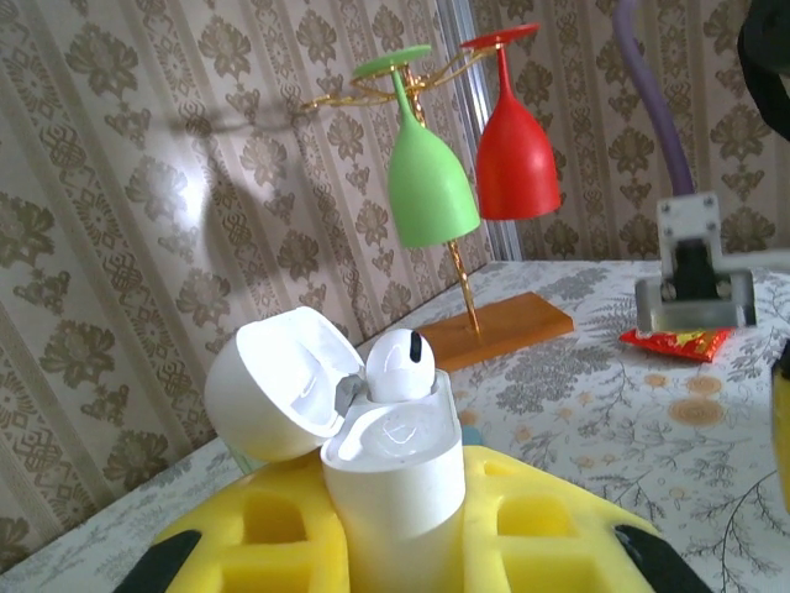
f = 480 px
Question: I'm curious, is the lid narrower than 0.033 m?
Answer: Yes

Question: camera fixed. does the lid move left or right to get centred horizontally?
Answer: Right

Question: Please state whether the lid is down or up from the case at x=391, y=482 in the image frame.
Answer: Up

